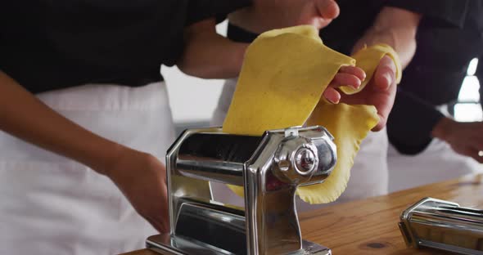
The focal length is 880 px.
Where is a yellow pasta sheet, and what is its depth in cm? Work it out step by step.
Position in the image: (298, 101)
Edges: (259, 36), (347, 180)
Apparent size = √((347 − 259)² + (180 − 36)²) = 169 px
Actual size ≈ 19.0 cm
Distance = focal length × actual size / apparent size = 880 × 19.0 / 169 = 98.9 cm
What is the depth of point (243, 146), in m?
0.966
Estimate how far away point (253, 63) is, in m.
1.013
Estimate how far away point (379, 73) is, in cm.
105.1
